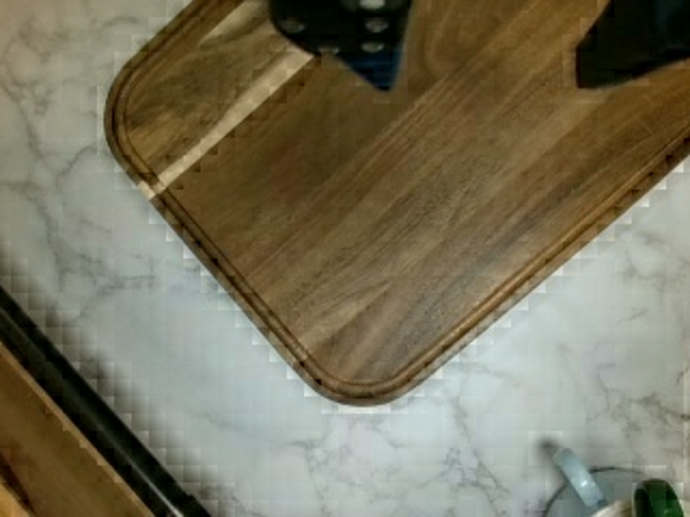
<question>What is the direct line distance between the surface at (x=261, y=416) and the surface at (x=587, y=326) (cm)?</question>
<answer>I get 23.8 cm.</answer>
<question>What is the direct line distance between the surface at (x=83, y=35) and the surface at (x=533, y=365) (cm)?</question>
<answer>I get 40.8 cm.</answer>
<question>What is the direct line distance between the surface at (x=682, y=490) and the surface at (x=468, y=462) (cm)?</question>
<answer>I get 14.6 cm.</answer>
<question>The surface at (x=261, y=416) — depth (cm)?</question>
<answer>47.9 cm from the camera.</answer>
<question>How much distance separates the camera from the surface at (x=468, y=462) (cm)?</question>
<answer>Looks like 46.4 cm.</answer>
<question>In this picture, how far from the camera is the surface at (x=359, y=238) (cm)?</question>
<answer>About 46.2 cm from the camera.</answer>
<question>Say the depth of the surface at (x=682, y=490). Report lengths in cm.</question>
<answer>Its depth is about 45.5 cm.</answer>
